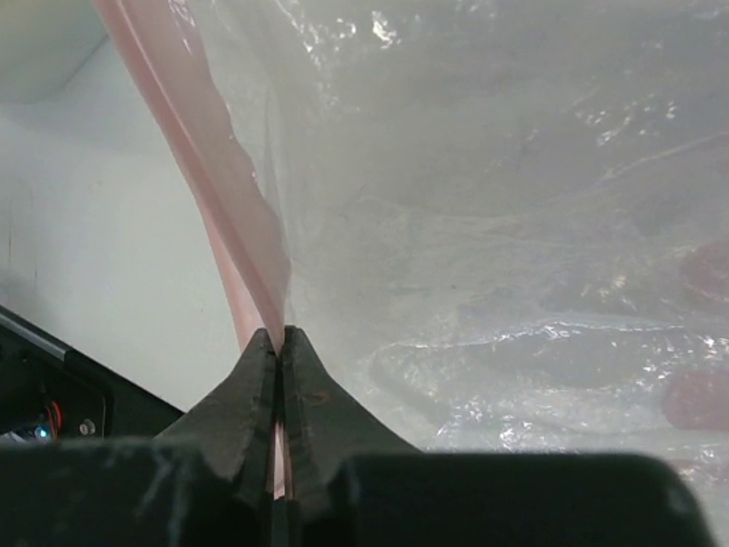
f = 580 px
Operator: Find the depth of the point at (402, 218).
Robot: approx. 299 millimeters
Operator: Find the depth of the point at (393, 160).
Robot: approx. 294 millimeters
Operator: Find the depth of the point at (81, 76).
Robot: approx. 385 millimeters
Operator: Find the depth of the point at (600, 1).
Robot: approx. 245 millimeters
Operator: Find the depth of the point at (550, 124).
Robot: approx. 262 millimeters
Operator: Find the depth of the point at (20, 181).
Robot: approx. 441 millimeters
